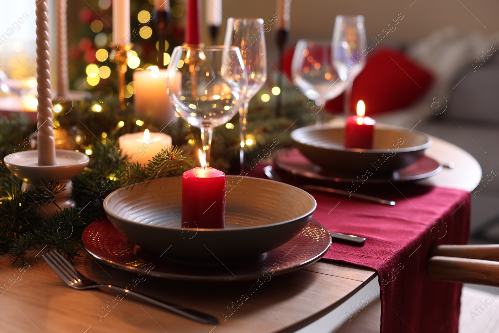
- In the real world, how wide is the red pillar candle at (203, 198)? Give it in millimeters.
- 45 mm
- So which is larger, the wine glass at (252, 62) or else the silver fork at (89, 284)?
- the wine glass
- Give me the width of the wine glass at (252, 62), please. Give it in millimeters.
- 66 mm
- The red pillar candle at (203, 198): how long? Give it in millimeters.
- 84 mm
- how long the dinner plate at (167, 268) is? Give it in millimeters.
- 247 mm
- Give me the depth of the ceramic candle holder at (48, 173). Give it in millimeters.
- 856 mm
